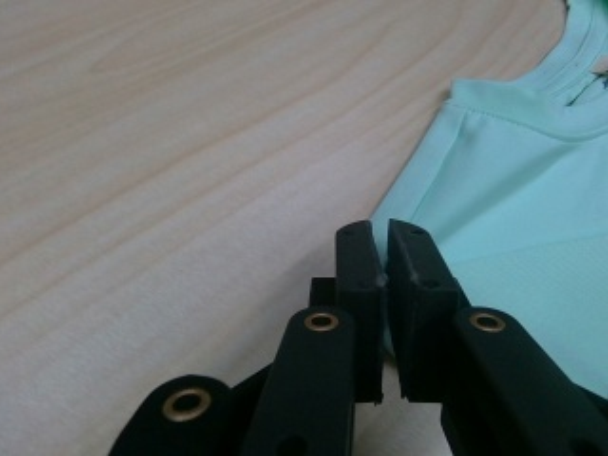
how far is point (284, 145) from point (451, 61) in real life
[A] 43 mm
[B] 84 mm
[B] 84 mm

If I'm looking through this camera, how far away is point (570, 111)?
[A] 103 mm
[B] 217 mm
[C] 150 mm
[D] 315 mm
[C] 150 mm

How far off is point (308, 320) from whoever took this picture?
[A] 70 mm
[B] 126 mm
[A] 70 mm

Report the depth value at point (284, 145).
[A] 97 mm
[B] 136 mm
[B] 136 mm

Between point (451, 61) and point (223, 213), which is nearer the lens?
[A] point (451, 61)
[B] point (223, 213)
[B] point (223, 213)

